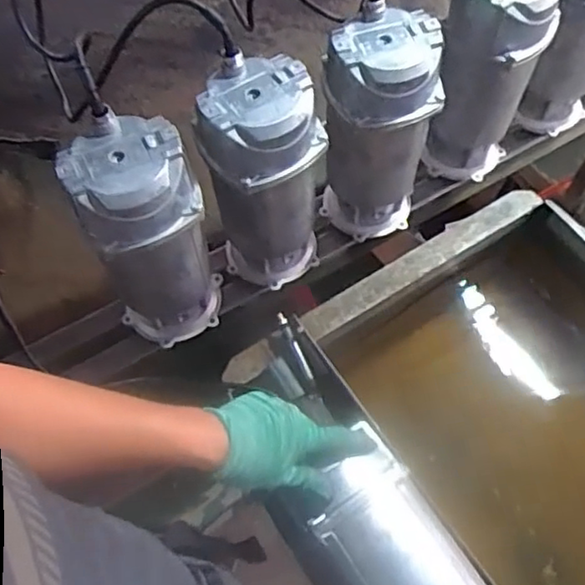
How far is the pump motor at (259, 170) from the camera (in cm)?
76.6
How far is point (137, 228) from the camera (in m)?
0.669
